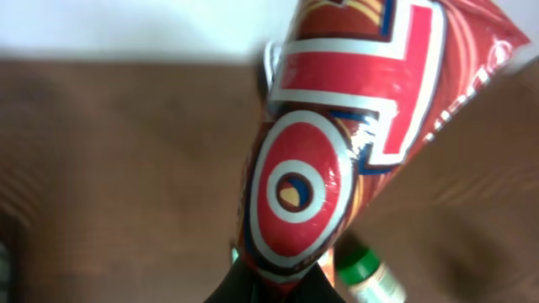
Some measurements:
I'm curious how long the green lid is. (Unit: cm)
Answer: 6.3 centimeters
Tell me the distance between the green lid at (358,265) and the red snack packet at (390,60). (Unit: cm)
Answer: 39.7 centimeters
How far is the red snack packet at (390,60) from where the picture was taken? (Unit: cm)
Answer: 5.7 centimeters
